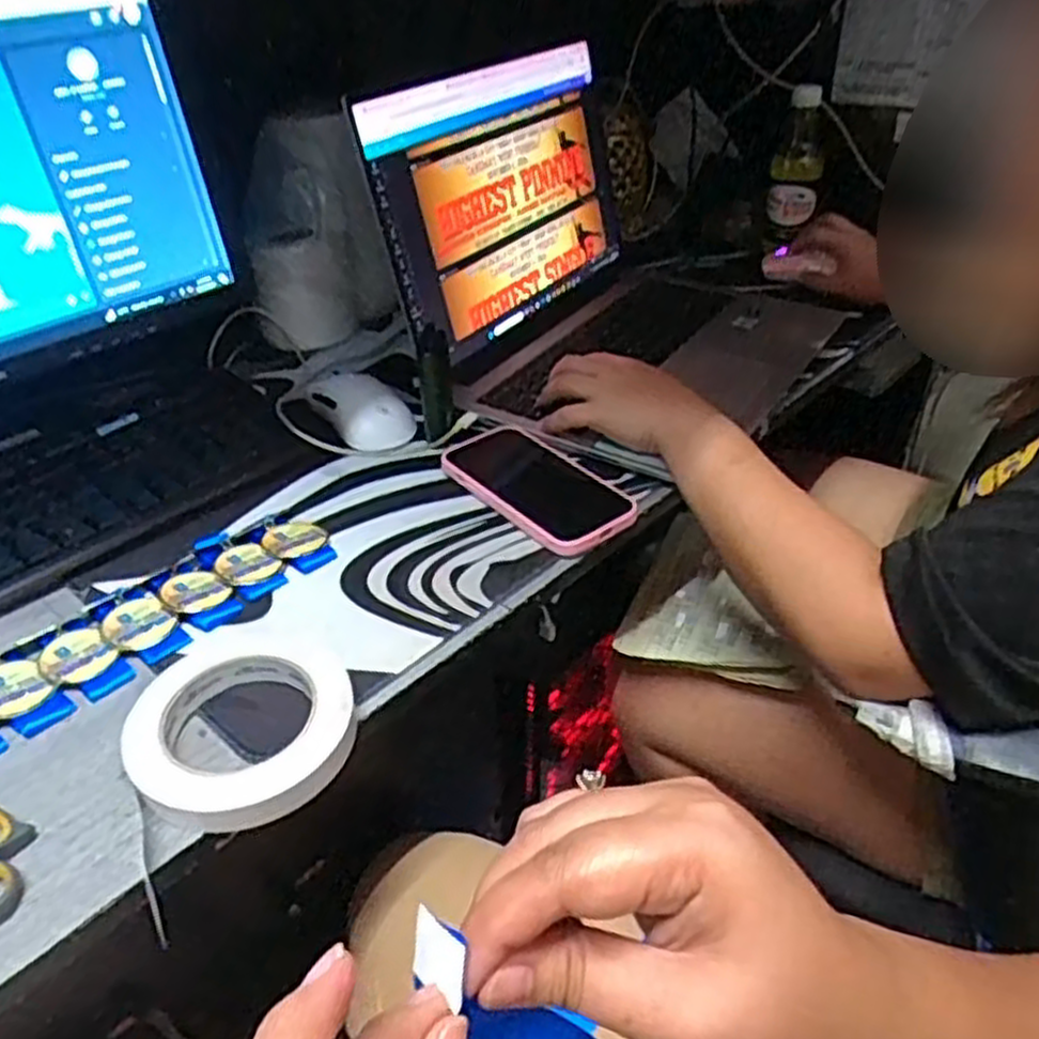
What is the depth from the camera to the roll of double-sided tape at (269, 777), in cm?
45.5
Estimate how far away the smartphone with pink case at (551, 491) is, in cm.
63.4
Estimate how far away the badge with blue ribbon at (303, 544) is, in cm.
58.6
